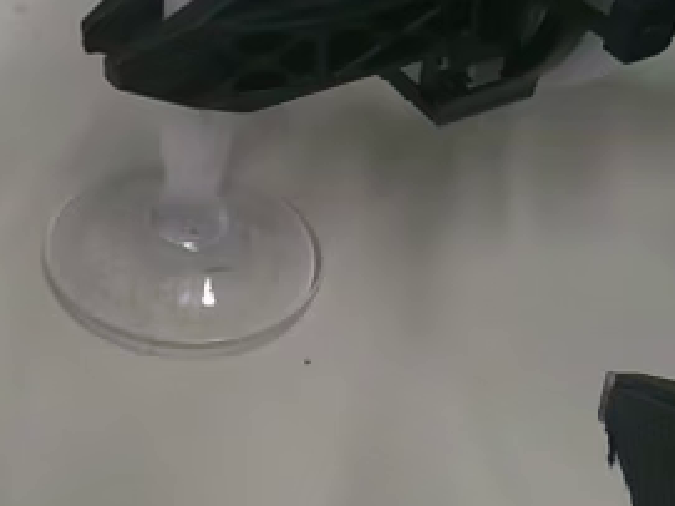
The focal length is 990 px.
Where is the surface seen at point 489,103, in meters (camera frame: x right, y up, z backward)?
(0.032, 0.032, -0.221)

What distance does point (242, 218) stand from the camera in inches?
10.01

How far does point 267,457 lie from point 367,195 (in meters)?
0.095

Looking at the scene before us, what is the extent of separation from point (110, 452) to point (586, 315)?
12.8 cm

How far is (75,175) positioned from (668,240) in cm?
16.5

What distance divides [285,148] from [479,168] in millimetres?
57

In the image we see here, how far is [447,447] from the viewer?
0.219 metres

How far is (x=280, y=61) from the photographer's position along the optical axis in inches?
7.51

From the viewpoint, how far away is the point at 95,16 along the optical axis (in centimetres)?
19.6

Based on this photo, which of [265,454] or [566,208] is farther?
[566,208]

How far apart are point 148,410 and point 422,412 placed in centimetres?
6.2

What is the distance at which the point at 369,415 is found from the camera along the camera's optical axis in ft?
0.726

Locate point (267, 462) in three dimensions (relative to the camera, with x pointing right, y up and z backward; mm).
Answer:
(-15, -44, -205)

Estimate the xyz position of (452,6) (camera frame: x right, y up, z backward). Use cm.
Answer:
(2.2, 4.8, -20.0)

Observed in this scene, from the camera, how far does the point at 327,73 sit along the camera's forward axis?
19.8 centimetres

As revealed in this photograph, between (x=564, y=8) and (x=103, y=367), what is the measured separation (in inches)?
4.70

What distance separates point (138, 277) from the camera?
0.230 meters

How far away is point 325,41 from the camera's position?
192mm

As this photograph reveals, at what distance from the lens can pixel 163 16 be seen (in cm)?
19.0
